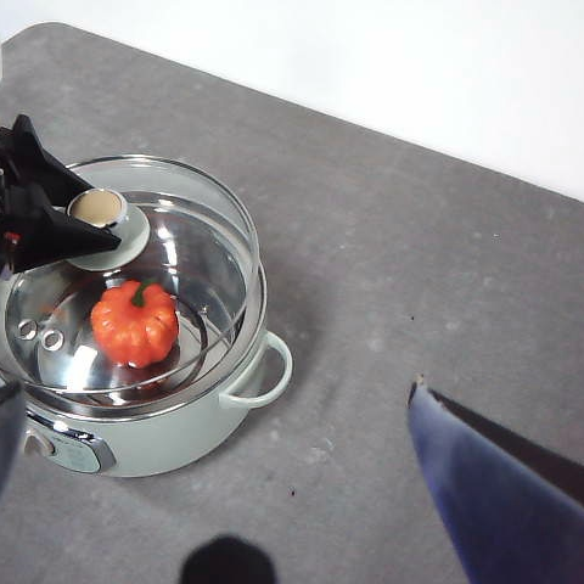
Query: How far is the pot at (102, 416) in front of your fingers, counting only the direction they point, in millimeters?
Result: Roughly 223 millimeters.
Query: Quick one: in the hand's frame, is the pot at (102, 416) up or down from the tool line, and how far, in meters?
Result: You'd move 0.157 meters down.
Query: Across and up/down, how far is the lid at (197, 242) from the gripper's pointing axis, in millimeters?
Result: It's 19 millimeters left and 75 millimeters down in the gripper's frame.
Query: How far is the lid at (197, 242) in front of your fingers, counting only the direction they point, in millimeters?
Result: Roughly 391 millimeters.
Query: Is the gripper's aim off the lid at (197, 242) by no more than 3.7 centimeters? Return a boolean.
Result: False
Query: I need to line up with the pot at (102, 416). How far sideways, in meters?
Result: About 0.084 meters left, I think.
